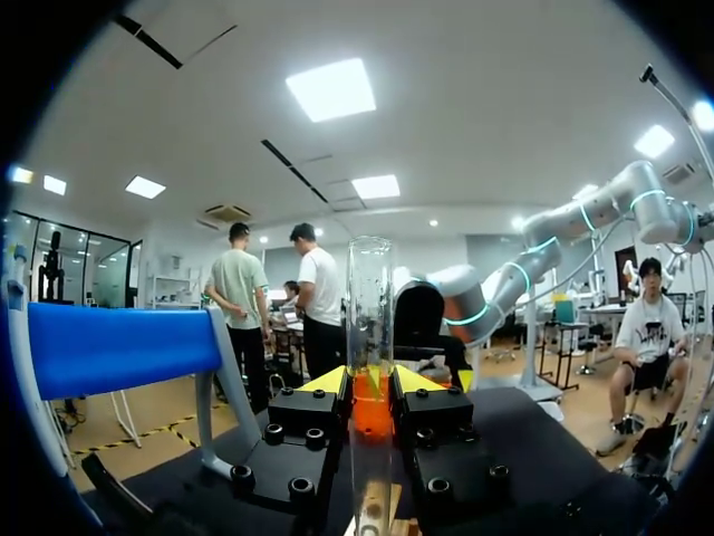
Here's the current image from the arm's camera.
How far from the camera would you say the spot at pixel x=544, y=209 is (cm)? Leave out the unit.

345.4

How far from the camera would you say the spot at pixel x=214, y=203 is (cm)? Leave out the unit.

311.6

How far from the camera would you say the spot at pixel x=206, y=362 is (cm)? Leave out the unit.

20.1

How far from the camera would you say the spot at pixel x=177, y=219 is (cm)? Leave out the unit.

335.2

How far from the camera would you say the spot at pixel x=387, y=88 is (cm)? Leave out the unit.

143.1

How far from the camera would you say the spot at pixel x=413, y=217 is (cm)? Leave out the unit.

418.1

